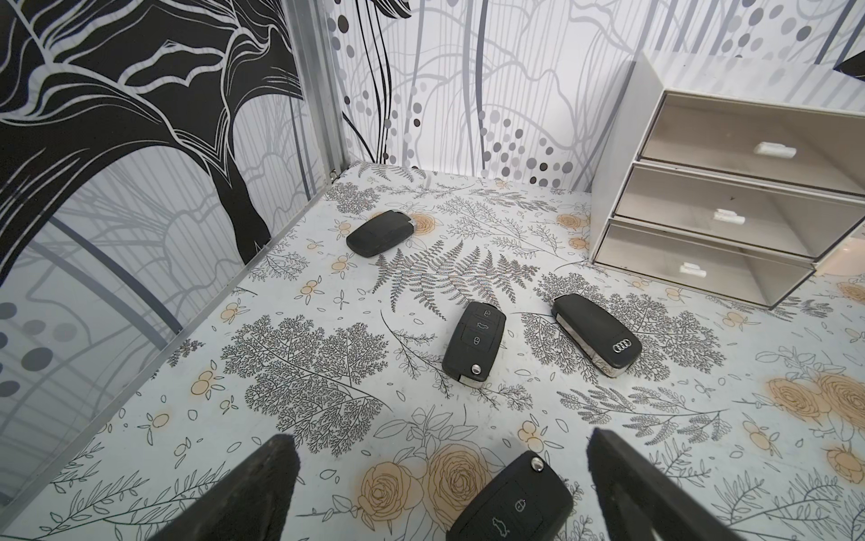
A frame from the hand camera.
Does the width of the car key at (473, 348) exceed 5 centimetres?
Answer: No.
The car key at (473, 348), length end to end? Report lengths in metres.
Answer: It's about 0.065 metres long.
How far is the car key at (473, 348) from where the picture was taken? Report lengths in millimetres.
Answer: It's roughly 216 millimetres from the lens.
